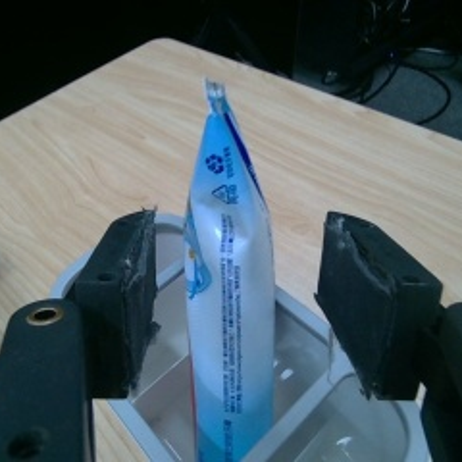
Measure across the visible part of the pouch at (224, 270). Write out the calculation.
Actual span ≈ 3.4 cm
Opposite edges: (185, 272), (273, 269)
Apparent span = √((273 − 185)² + (272 − 269)²) = 88 px
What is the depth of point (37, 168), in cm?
42.2
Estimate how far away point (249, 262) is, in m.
0.143
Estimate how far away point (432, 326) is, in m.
0.074
